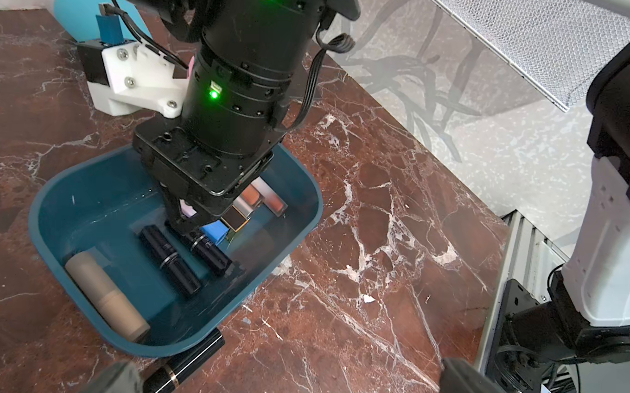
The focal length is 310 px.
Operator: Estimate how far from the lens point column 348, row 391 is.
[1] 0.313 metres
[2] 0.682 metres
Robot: [1] 0.313 metres
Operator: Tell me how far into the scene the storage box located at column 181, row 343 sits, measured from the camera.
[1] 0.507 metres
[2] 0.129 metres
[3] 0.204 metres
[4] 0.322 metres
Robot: [3] 0.204 metres
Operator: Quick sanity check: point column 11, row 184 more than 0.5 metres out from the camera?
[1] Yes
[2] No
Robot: [2] No
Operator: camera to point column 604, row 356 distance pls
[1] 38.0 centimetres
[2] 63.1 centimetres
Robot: [1] 38.0 centimetres
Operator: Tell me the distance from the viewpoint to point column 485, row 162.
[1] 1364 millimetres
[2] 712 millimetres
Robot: [2] 712 millimetres
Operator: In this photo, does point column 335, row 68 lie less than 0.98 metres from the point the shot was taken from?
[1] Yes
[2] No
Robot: [1] Yes
